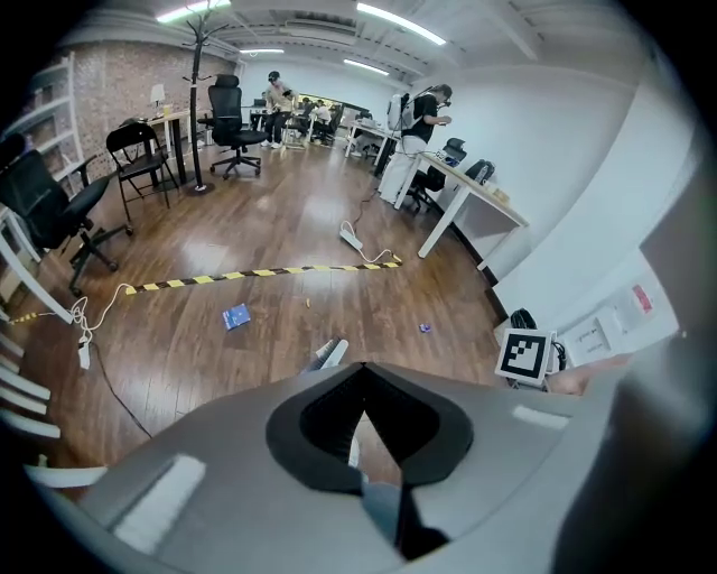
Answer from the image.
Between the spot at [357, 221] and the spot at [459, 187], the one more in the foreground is the spot at [357, 221].
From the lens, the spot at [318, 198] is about 1.6 m away.
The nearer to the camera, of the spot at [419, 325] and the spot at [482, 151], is the spot at [419, 325].
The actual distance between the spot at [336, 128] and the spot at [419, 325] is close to 5.7 m.
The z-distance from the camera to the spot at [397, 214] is 1.9 m.
